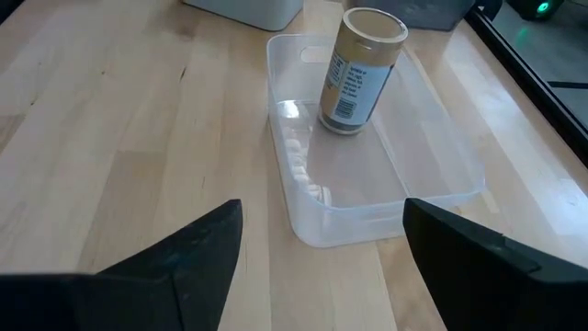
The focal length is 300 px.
gripper lateral delta to the tan cork-topped jar @ column 361, row 68	Right: 48 millimetres
fingers-to-tan cork-topped jar @ column 361, row 68 vertical offset, tool frame	Up: 44 millimetres
